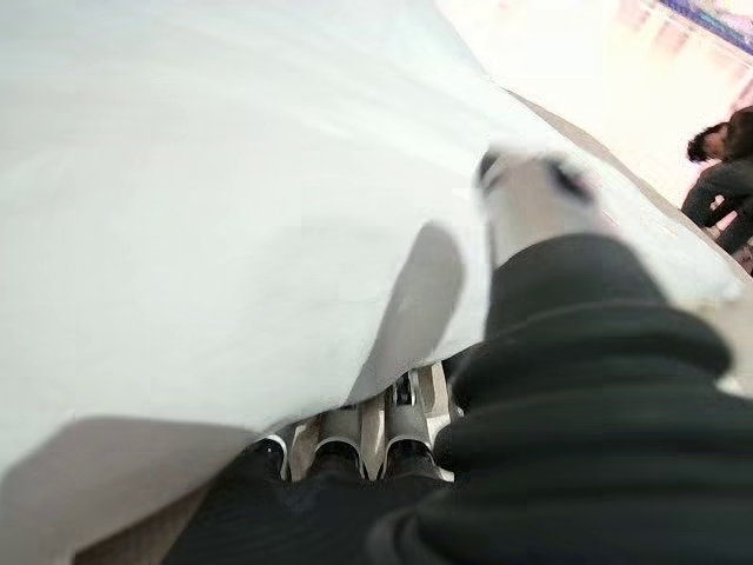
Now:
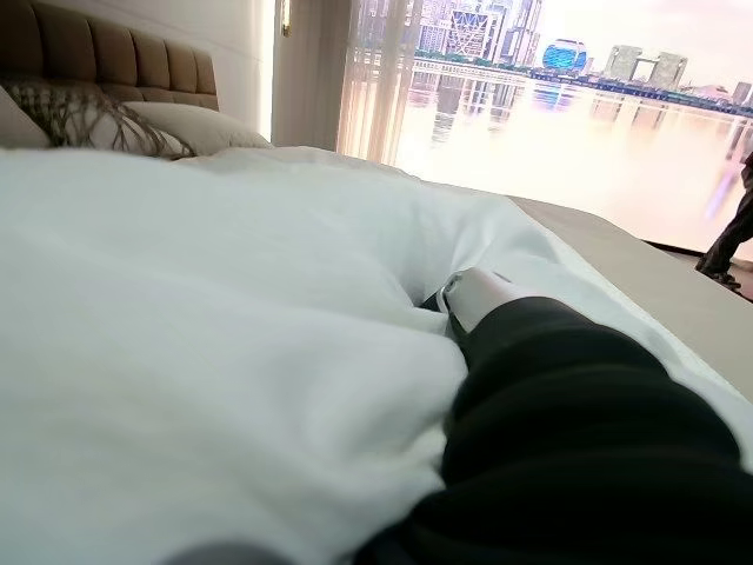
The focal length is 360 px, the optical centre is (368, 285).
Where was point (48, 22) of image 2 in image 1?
out of view
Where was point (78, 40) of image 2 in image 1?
out of view
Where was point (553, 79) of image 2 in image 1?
out of view
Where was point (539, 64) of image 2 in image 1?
out of view
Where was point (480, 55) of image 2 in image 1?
out of view
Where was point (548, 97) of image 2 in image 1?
out of view
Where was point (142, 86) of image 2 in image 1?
out of view
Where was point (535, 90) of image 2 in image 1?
out of view
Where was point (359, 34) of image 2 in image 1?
out of view
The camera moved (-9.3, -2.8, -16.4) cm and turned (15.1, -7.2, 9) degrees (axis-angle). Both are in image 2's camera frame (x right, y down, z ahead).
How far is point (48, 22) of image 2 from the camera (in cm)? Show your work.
In image 1: out of view, so can't triangulate
Depth ~ 104.9 cm
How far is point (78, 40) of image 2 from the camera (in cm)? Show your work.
In image 1: out of view, so can't triangulate
Depth ~ 113.8 cm
